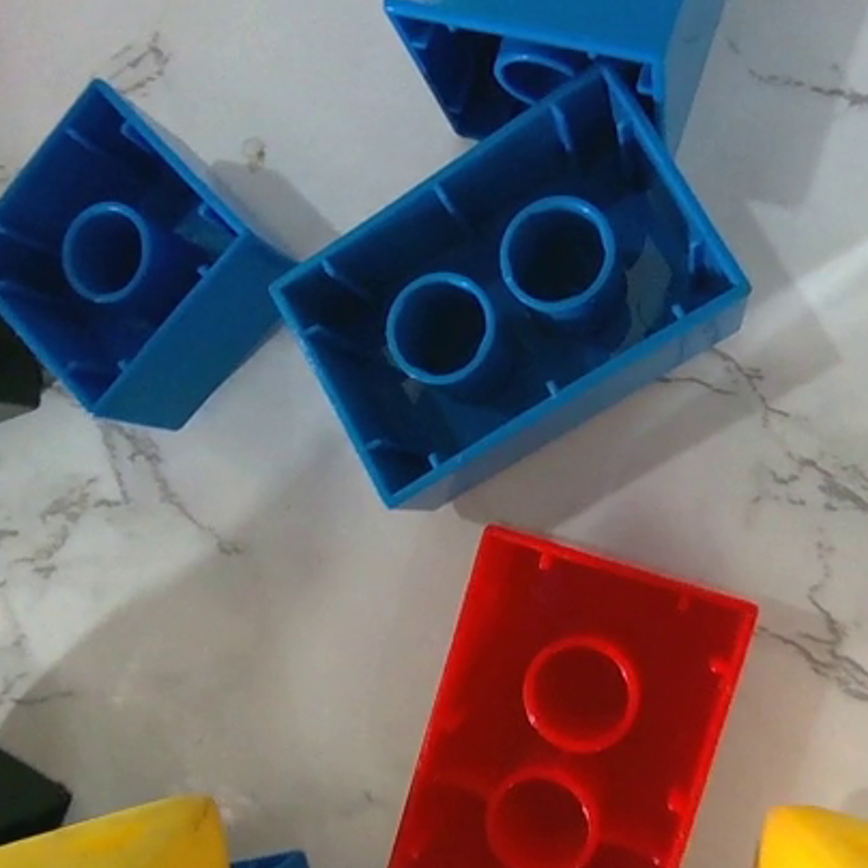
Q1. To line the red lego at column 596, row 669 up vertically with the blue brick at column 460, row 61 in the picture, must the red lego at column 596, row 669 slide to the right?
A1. No

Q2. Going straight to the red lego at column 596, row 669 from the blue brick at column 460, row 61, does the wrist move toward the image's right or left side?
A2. Right

